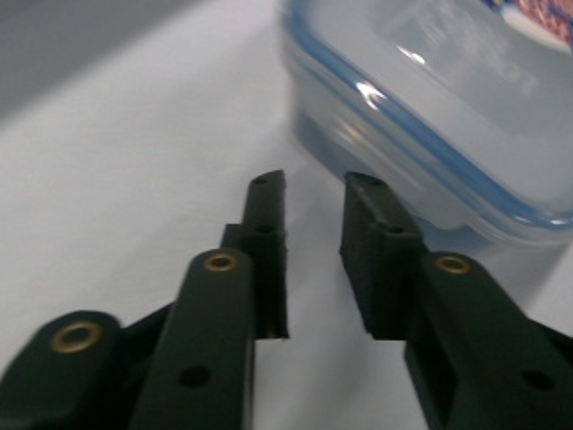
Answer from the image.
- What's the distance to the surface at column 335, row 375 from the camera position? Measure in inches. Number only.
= 4.4
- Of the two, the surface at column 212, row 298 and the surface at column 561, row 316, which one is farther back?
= surface at column 561, row 316
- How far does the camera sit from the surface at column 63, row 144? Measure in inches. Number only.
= 5.1
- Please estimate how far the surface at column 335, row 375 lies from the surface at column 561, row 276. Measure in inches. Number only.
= 3.3
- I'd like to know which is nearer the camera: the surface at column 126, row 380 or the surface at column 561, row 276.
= surface at column 126, row 380
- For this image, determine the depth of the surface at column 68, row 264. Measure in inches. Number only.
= 4.6
